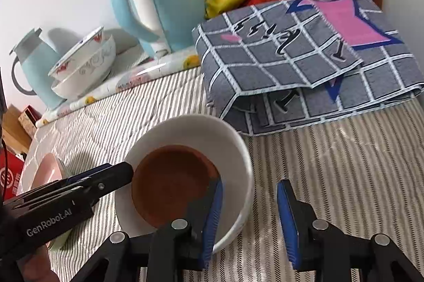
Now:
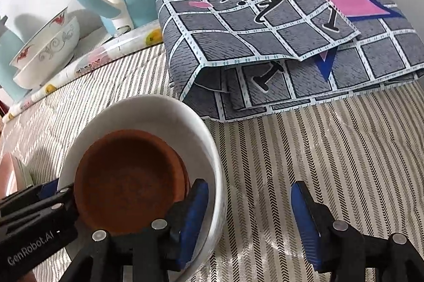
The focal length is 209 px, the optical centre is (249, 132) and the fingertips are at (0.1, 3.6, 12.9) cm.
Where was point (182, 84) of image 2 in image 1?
[221, 107]
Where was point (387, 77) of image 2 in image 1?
[385, 98]
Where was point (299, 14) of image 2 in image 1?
[313, 46]
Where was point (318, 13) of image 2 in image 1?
[328, 45]
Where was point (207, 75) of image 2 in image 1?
[240, 99]
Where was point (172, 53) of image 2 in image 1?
[212, 82]
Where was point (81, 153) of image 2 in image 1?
[136, 163]
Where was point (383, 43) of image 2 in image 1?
[383, 68]
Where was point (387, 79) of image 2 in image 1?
[385, 99]
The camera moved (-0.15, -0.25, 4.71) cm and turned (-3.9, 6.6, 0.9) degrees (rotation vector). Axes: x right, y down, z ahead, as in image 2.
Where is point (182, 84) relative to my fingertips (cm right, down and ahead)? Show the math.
In image 1: (221, 107)
Lens distortion: too large to triangulate
Depth ~ 12.7 cm
Right of the camera ~ -4.4 cm
Down from the camera ~ -3.1 cm
From the fingertips = (right, down, depth) - fingertips = (-4.4, -3.1, 12.7) - (0.1, 3.6, 12.9) = (-4.5, -6.7, -0.2) cm
Between the fingers? no
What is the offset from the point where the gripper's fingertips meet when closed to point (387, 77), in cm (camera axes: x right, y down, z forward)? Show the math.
In image 1: (385, 98)
Lens distortion: large, but it mostly cancels out here
With the camera's turn undone = (385, 98) rotated by (3.9, -6.6, -0.9) degrees = (354, 84)
Parallax in x = 354 - 387 = -33 px
Pixels from centre = 354 - 249 = 105 px
Depth = (focal length * move right - pixels from centre * move ahead) / parallax = (209 * (-0.15) - 105 * 4.71) / (-33) = (-31.35 - 494.55) / (-33) = -525.9 / (-33) = 15.9 cm
Right of the camera ~ 12.8 cm
Down from the camera ~ -5.1 cm
From the fingertips = (right, down, depth) - fingertips = (12.8, -5.1, 15.9) - (0.1, 3.6, 12.9) = (12.7, -8.7, 3.0) cm
Between the fingers? no
